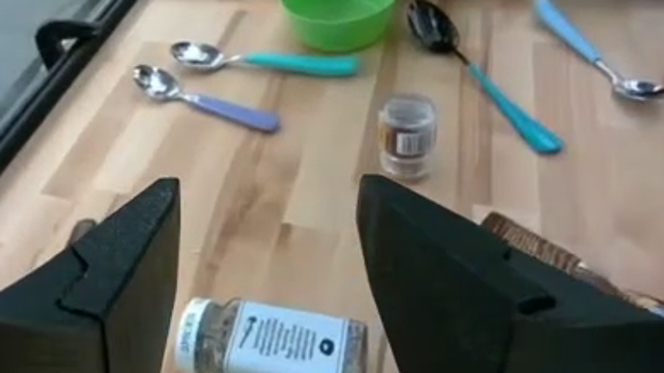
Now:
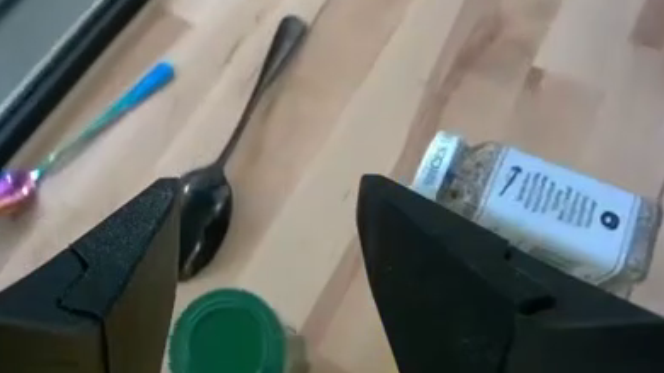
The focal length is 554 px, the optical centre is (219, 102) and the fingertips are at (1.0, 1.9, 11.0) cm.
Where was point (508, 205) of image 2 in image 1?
[246, 354]
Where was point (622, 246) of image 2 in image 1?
[337, 367]
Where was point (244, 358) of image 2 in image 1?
out of view
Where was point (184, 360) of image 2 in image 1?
out of view
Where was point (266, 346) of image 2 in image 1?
out of view
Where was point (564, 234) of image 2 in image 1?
[292, 369]
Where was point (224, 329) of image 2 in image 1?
out of view
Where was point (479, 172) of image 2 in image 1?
[226, 329]
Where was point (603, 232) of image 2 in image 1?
[322, 359]
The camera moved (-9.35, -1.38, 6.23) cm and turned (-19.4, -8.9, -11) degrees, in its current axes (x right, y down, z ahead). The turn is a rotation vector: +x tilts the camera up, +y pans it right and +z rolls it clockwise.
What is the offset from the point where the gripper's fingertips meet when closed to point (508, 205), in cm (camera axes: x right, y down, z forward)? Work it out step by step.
Match in image 1: (246, 354)
Lens distortion: small
With the camera's turn undone = (246, 354) rotated by (19.4, 8.9, 11) degrees = (299, 162)
Disparity in x = 299 - 508 = -209 px
Pixels from centre = 299 - 219 = 80 px
Depth = (focal length × move right - pixels from centre × move ahead) / disparity = (554 × (-9.35) - 80 × 6.23) / (-209) = (-5179.9 - 498.4) / (-209) = -5678.3 / (-209) = 27.2 cm
Right of the camera = (x - centre x) × depth / focal length = (508 - 219) × 27.2 / 554 = 14.2 cm
Down from the camera = (y - centre y) × depth / focal length = (205 - 102) × 27.2 / 554 = 5.1 cm
Offset = (right, down, depth) - fingertips = (14.2, 5.1, 27.2) - (1.0, 1.9, 11.0) = (13.2, 3.2, 16.2) cm
Between the fingers? no
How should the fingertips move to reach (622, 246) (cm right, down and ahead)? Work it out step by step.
Match in image 1: (337, 367)
Lens distortion: small
With the camera's turn undone = (337, 367) rotated by (19.4, 8.9, 11) degrees = (381, 192)
Disparity in x = 381 - 622 = -241 px
Pixels from centre = 381 - 219 = 162 px
Depth = (focal length × move right - pixels from centre × move ahead) / disparity = (554 × (-9.35) - 162 × 6.23) / (-241) = (-5179.9 - 1009.26) / (-241) = -6189.16 / (-241) = 25.7 cm
Right of the camera ≈ 19.0 cm
Down from the camera ≈ 6.8 cm
Offset = (right, down, depth) - fingertips = (19.0, 6.8, 25.7) - (1.0, 1.9, 11.0) = (18.0, 4.9, 14.7) cm
Between the fingers? no
